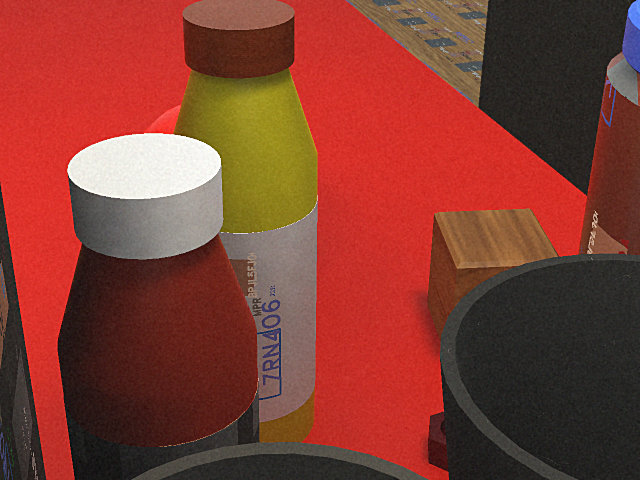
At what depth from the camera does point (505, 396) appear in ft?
0.802

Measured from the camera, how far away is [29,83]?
60.8cm

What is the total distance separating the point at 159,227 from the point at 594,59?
81.9cm

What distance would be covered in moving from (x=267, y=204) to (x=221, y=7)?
55 millimetres

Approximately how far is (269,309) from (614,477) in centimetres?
10.5

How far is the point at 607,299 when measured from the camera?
0.244 metres

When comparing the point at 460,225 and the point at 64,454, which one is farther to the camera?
the point at 460,225

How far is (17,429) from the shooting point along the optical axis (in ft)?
0.819

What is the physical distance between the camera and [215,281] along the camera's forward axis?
0.693 feet

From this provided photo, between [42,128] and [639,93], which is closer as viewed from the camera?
[639,93]

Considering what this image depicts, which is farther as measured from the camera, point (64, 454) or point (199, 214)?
point (64, 454)

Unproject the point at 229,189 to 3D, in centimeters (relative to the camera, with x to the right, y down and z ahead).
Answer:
(-2.4, -1.4, 28.2)

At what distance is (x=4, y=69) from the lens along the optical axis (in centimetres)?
62.7

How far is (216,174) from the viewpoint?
8.00 inches

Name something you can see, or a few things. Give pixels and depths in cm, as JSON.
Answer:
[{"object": "bottle", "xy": [153, 311], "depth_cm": 20.5}]

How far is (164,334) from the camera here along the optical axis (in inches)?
8.11

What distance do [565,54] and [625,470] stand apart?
2.580 feet

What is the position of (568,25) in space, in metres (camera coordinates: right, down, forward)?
(0.234, -0.202, 0.982)
